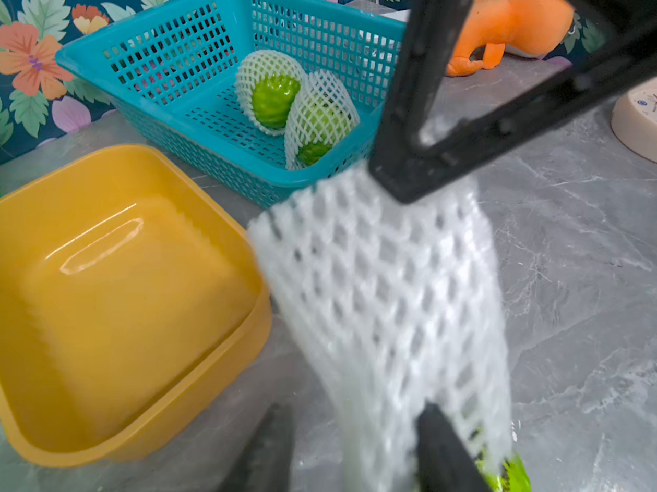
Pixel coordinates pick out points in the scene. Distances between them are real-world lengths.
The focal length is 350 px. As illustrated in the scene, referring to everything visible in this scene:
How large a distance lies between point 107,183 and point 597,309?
461 millimetres

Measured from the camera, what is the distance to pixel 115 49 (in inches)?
16.36

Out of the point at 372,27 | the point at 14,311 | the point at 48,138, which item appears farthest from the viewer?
the point at 48,138

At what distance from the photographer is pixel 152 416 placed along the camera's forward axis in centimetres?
21.9

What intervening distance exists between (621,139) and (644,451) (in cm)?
34.8

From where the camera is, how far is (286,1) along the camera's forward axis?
1.450ft

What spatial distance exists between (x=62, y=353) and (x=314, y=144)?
26.1cm

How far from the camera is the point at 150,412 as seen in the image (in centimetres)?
21.9

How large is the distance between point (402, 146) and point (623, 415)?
0.920ft

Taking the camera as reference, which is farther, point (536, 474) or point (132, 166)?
point (132, 166)

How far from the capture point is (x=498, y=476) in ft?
0.22

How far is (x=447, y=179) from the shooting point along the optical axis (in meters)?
0.08

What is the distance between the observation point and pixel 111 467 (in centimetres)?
25.3

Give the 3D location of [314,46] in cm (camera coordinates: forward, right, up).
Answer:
(45.3, -1.7, 24.9)

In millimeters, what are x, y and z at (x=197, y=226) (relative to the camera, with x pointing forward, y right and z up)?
(345, -122, 18)

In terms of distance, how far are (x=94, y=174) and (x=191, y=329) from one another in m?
0.17

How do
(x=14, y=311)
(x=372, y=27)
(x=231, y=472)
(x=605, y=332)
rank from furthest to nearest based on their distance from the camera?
(x=372, y=27) → (x=14, y=311) → (x=605, y=332) → (x=231, y=472)

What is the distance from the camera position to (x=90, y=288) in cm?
33.6

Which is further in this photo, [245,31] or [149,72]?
[245,31]

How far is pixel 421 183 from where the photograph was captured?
79 mm

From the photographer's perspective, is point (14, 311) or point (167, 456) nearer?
point (167, 456)

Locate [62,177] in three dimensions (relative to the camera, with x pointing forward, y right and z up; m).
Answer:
(0.332, -0.234, 0.059)

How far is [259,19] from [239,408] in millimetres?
465
